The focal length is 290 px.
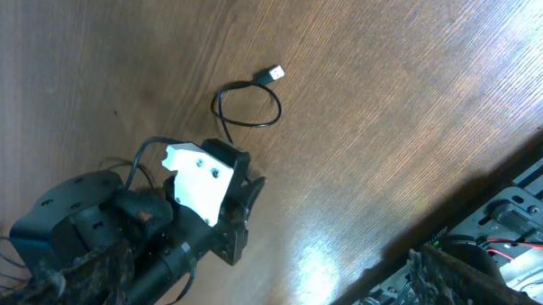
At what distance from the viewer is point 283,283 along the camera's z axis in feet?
1.535

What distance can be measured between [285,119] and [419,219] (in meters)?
0.202

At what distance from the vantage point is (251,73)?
13.03 inches

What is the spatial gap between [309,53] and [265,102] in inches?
2.96

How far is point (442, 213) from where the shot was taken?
33.6 centimetres

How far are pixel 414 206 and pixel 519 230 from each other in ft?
0.320

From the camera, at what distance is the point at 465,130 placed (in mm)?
290

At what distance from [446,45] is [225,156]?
0.737ft

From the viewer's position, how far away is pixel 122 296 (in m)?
0.090

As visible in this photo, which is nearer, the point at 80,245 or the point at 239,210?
the point at 80,245

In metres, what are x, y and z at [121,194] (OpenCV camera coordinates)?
(-0.113, 0.032, 0.220)

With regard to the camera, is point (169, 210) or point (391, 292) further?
point (391, 292)

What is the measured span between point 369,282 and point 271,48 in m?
0.340

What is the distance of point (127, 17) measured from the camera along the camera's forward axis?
1.139ft

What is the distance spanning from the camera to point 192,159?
255 mm

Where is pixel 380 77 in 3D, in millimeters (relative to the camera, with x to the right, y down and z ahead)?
(110, -76, 293)

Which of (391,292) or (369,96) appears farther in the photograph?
(391,292)

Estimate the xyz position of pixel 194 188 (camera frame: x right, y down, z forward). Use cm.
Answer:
(-6.9, 3.2, 26.5)

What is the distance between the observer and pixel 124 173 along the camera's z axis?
467 millimetres

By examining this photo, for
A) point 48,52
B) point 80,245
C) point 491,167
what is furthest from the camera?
point 48,52

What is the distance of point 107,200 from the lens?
21.2cm

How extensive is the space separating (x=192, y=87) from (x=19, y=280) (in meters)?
0.791

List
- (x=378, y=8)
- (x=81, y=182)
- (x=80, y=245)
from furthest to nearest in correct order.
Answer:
(x=378, y=8)
(x=81, y=182)
(x=80, y=245)
